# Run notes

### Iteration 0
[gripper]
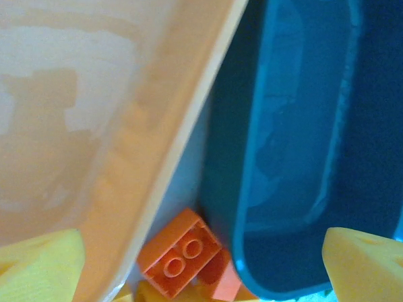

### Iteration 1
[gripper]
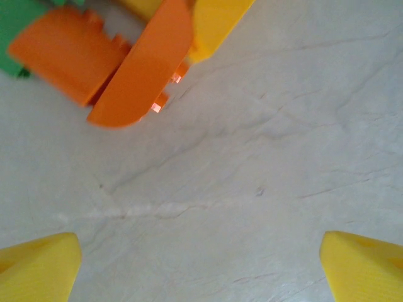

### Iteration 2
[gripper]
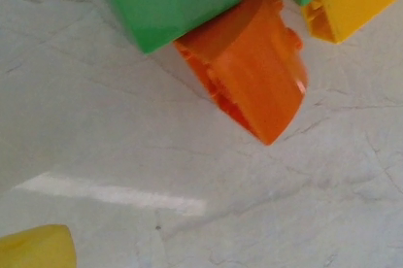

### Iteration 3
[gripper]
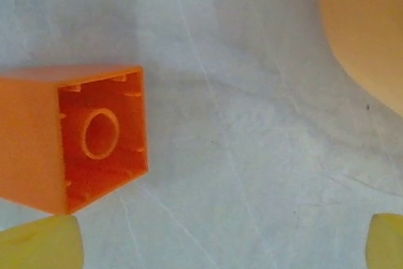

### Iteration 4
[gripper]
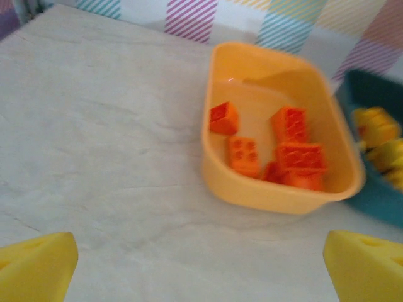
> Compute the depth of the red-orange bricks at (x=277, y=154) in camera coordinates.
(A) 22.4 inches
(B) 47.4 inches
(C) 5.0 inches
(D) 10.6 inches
D
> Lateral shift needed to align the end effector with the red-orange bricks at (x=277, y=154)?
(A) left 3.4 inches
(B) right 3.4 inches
B
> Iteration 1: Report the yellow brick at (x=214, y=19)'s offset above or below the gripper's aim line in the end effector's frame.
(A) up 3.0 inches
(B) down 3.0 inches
A
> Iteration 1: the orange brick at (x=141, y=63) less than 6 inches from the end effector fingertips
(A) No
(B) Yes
B
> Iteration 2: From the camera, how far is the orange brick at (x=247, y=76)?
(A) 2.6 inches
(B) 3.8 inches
B
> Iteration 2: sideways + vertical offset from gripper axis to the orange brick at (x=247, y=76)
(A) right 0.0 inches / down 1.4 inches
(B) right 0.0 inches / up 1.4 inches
B
